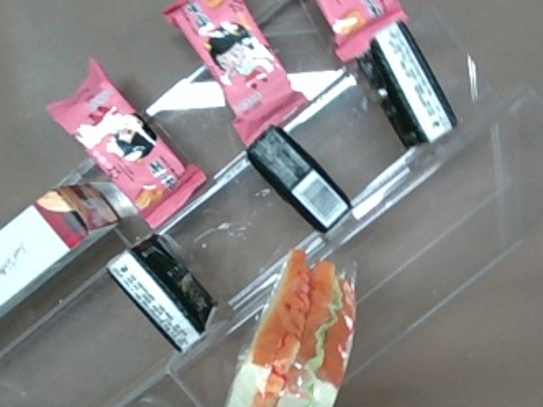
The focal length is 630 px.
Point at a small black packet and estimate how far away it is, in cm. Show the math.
Pixel: (278, 155)
Opposite edges: (258, 138), (339, 219)
Apparent size = sqrt((339 - 258)^2 + (219 - 138)^2) = 115 px
True size: about 7.2 cm
Distance from the camera = focal length * true size / apparent size = 630 * 7.2 / 115 = 39.4 cm
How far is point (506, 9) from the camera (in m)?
0.520
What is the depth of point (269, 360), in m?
0.309
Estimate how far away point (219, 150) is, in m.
0.536
